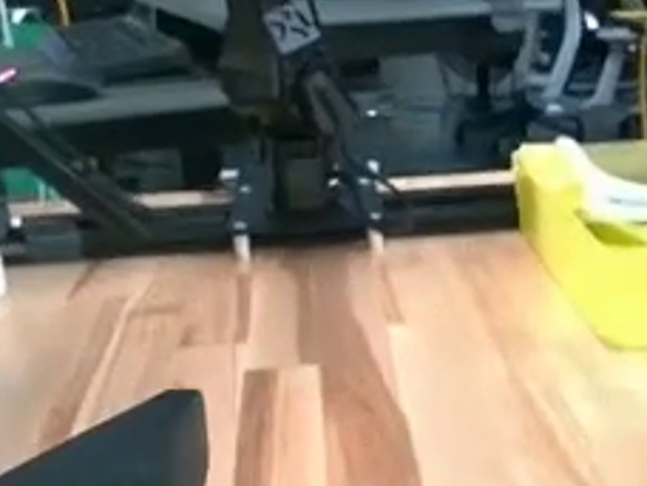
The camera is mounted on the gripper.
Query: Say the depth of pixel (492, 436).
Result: 0.46 m
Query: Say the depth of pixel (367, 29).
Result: 1.13 m
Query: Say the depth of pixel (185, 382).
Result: 0.55 m
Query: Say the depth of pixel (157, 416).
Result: 0.10 m
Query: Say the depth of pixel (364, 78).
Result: 1.16 m
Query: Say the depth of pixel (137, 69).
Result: 1.20 m
